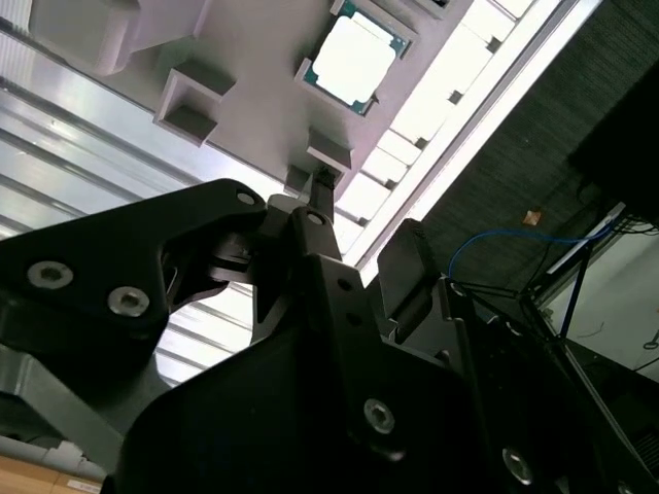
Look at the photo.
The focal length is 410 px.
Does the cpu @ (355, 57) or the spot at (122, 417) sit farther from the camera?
cpu @ (355, 57)
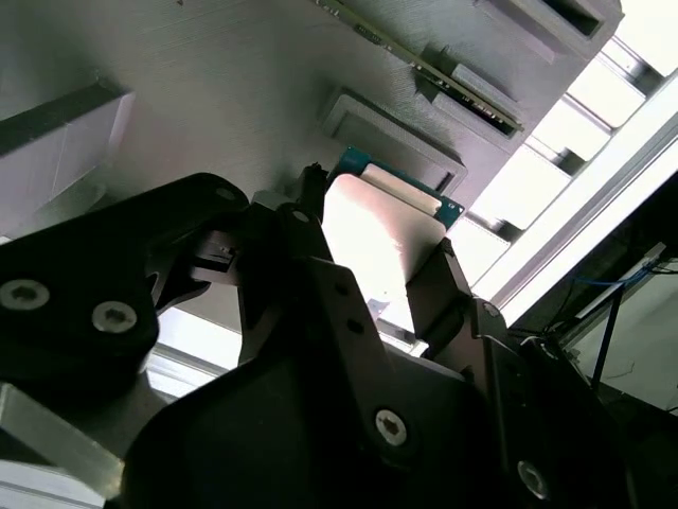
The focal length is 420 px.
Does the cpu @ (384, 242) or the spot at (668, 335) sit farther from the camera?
spot at (668, 335)
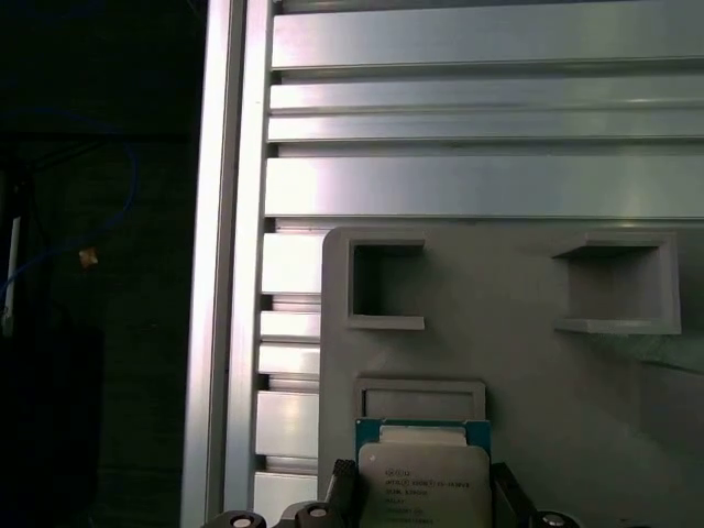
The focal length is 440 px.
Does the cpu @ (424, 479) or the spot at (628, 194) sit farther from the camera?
spot at (628, 194)
